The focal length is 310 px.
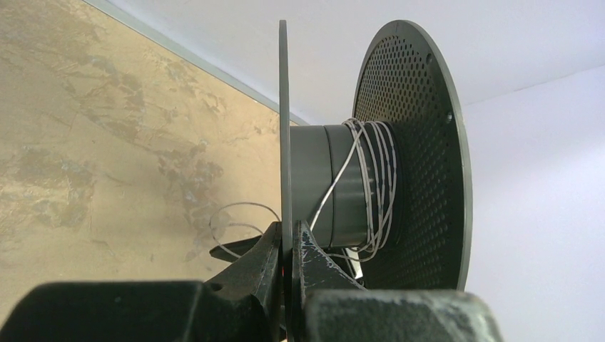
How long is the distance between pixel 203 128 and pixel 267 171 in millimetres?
179

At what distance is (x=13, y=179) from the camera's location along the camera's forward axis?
306 millimetres

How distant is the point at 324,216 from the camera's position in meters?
0.167

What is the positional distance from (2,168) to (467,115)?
3.128ft

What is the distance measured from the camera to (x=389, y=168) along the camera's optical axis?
169 millimetres

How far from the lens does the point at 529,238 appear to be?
0.727 metres

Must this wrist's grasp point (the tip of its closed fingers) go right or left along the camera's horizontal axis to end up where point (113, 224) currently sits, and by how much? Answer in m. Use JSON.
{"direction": "left", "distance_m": 0.232}

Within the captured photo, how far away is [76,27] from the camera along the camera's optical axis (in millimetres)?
387

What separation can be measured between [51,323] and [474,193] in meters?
0.913

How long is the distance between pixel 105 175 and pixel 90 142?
0.145 feet

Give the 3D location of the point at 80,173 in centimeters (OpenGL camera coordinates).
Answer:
(-26.7, 0.1, -35.8)

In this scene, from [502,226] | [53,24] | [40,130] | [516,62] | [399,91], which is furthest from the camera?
[502,226]

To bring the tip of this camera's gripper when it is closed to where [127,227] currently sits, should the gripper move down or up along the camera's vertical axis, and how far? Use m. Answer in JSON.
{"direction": "down", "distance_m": 0.044}

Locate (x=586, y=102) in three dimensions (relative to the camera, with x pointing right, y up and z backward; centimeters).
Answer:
(66.4, 17.0, -71.9)

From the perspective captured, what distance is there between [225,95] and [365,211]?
1.647ft

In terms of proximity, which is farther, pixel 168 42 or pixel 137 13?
pixel 168 42

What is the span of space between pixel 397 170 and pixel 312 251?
87mm

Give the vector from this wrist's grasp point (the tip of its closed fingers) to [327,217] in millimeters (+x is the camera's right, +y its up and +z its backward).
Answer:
(19, 1, -19)

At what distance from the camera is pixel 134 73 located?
1.452 ft

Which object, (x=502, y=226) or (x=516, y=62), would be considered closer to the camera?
(x=516, y=62)

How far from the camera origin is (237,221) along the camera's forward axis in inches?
21.98

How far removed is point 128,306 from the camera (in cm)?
3.1

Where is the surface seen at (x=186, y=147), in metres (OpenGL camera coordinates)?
(-0.195, 0.042, -0.495)

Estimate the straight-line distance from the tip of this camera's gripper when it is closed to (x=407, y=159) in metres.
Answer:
0.070

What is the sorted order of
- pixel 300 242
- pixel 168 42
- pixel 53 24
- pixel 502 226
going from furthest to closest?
1. pixel 502 226
2. pixel 168 42
3. pixel 53 24
4. pixel 300 242

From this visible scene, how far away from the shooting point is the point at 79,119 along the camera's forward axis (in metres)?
0.368

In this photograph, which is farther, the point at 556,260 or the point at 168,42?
the point at 556,260
